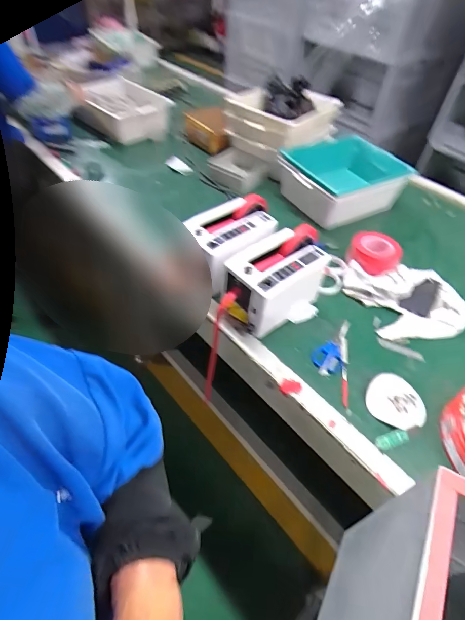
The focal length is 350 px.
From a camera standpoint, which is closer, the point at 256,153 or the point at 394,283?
the point at 394,283

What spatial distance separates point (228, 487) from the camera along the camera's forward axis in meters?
1.208

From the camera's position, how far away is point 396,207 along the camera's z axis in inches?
47.69

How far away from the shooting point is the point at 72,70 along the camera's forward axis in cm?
146.9

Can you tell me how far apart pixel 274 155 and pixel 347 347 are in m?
0.752

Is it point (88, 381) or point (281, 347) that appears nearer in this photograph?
point (88, 381)

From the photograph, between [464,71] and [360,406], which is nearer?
[360,406]

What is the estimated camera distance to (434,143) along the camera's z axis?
5.130 feet

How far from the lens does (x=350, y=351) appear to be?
833 millimetres

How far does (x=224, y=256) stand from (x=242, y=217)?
157 mm

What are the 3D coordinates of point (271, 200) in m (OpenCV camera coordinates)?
(0.122, -0.344, 1.111)

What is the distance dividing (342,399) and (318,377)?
68 millimetres

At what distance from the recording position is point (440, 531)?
29.5 centimetres

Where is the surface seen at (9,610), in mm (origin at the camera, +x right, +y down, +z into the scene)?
(-129, 174, 205)

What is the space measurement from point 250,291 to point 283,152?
609 mm

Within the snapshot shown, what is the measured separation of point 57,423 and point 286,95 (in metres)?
1.374

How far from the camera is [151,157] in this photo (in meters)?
1.318

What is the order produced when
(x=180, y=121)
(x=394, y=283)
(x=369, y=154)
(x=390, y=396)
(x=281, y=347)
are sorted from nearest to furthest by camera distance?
(x=390, y=396), (x=281, y=347), (x=394, y=283), (x=369, y=154), (x=180, y=121)

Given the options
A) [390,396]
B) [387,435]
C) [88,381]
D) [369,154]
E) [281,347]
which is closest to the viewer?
[88,381]

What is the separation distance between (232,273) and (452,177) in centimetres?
126.6

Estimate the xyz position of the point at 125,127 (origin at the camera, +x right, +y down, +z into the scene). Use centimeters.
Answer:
(-39.2, -66.6, 129.3)

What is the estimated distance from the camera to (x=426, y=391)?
2.472 ft

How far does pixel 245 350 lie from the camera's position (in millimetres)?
788
